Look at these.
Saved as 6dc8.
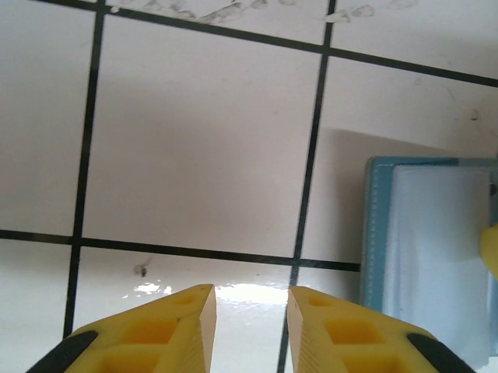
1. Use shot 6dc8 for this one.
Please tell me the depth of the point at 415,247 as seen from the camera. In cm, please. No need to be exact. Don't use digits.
thirteen centimetres
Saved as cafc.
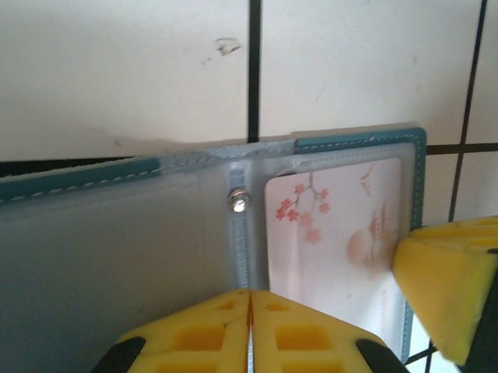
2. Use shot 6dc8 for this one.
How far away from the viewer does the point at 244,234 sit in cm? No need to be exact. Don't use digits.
fourteen centimetres
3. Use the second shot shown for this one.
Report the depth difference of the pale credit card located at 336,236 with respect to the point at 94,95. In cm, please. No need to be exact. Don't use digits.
four centimetres
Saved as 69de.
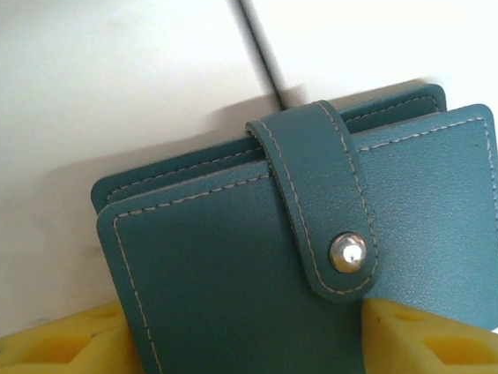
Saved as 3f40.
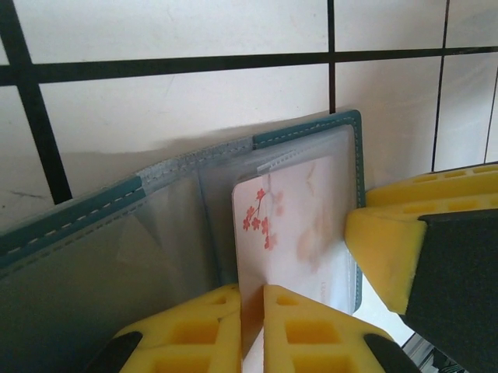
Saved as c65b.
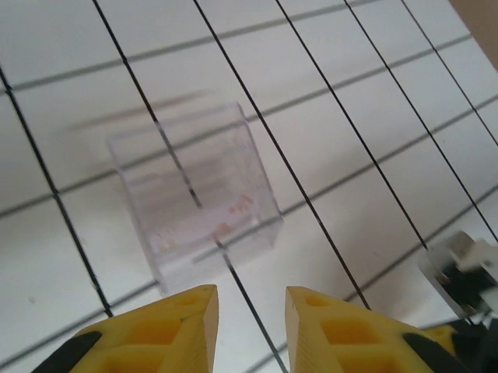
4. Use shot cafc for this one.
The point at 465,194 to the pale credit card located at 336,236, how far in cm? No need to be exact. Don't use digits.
eight centimetres
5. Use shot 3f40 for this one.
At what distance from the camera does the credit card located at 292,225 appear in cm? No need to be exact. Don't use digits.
eleven centimetres
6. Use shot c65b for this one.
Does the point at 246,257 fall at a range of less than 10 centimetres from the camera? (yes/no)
no
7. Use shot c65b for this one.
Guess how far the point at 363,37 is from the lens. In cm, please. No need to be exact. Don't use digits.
forty centimetres
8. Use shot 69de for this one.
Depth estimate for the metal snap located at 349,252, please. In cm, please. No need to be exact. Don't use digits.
eight centimetres
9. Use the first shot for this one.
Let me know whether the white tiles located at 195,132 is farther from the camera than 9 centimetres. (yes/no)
yes
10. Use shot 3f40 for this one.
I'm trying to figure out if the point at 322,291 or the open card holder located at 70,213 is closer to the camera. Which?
the open card holder located at 70,213
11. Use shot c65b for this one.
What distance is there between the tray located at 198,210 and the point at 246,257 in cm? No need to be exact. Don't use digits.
six centimetres
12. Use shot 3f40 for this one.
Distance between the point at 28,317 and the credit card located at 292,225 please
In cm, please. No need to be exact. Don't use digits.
eight centimetres
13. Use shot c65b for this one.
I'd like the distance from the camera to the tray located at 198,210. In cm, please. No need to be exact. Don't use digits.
twenty-seven centimetres
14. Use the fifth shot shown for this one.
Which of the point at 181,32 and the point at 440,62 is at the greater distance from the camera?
the point at 440,62
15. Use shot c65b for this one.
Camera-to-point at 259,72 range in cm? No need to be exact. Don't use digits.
thirty-three centimetres
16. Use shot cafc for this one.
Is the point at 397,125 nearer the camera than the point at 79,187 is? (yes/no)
no
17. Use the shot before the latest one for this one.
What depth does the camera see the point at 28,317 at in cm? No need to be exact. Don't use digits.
seven centimetres
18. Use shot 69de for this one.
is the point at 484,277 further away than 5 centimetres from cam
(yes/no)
yes
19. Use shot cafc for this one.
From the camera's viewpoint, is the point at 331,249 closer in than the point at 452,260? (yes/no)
no
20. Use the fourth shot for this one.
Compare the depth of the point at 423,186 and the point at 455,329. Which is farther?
the point at 423,186
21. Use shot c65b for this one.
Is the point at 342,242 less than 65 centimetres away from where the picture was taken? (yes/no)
yes
